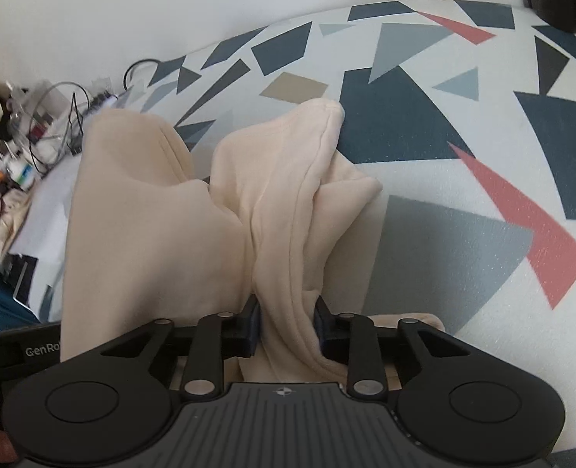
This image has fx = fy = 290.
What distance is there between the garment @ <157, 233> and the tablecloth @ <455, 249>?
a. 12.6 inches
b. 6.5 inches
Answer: b
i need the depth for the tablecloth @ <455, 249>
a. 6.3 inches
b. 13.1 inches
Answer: a
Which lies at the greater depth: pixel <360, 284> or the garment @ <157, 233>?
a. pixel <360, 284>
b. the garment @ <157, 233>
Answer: a
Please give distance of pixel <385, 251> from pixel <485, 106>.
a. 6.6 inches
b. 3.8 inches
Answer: a
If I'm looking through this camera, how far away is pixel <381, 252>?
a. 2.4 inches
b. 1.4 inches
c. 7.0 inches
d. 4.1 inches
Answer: c
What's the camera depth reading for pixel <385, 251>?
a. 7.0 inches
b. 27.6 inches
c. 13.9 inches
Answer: a
